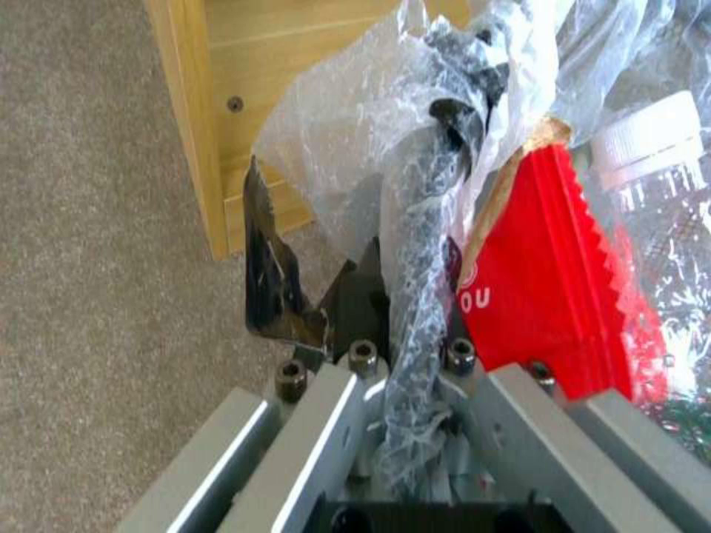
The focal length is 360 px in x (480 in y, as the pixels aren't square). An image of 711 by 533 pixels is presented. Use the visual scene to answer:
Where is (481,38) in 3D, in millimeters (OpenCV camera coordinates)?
(43, -58, 120)

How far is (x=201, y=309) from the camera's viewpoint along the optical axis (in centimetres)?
35.2

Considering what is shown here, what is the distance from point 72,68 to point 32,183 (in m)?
0.108

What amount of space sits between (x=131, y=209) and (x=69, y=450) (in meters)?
0.170

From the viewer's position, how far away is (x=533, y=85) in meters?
0.125

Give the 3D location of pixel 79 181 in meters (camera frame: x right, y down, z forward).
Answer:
(-0.270, -0.063, 0.351)

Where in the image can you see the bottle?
(659, 192)

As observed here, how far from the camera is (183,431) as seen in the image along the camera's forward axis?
32.0 cm

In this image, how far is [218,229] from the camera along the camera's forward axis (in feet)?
1.078

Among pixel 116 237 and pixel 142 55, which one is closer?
pixel 116 237

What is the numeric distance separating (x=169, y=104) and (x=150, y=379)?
227 millimetres

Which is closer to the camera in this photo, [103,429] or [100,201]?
[103,429]

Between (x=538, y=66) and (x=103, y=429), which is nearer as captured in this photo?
(x=538, y=66)

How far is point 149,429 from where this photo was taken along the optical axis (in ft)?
1.026

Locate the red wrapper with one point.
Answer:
[548,296]

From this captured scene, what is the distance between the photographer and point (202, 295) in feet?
1.168

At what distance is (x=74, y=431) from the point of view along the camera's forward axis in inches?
11.69

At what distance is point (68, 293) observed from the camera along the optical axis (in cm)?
32.3

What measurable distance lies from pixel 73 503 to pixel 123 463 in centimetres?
3.8
